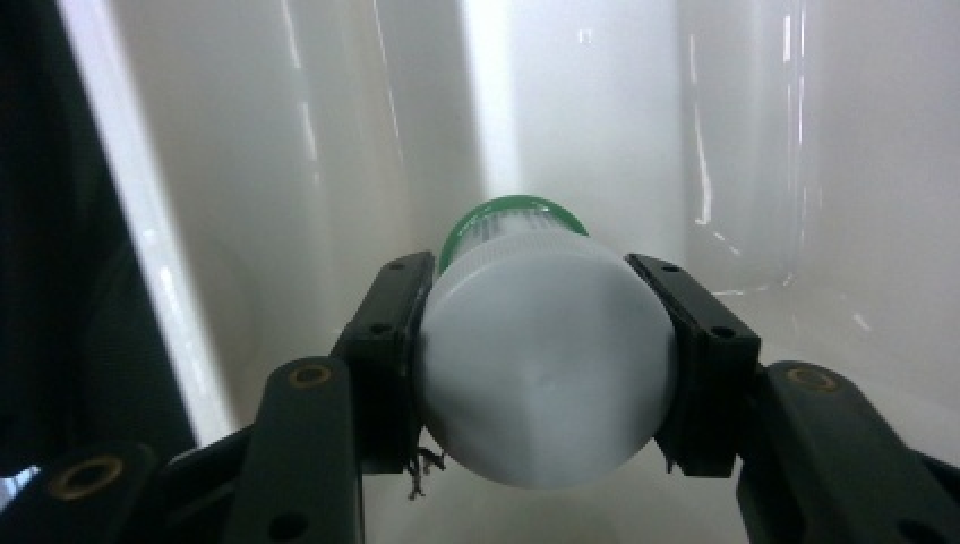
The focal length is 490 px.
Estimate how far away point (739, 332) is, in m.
0.075
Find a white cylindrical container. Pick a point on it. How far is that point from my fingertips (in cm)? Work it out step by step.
Where the fingertips would meet: pixel (518, 300), depth ≈ 11.2 cm
White cylindrical container: pixel (544, 368), depth ≈ 7.8 cm
Forward = object depth - fingertip depth = 7.8 - 11.2 = -3.4 cm
Right of the fingertips ≈ 0.2 cm
Down from the fingertips ≈ 0.9 cm
Distance = √(forward² + right² + down²) = √((-3.4)² + 0.2² + 0.9²) = 3.5 cm
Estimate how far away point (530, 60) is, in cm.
18.0
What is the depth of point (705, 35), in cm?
17.6
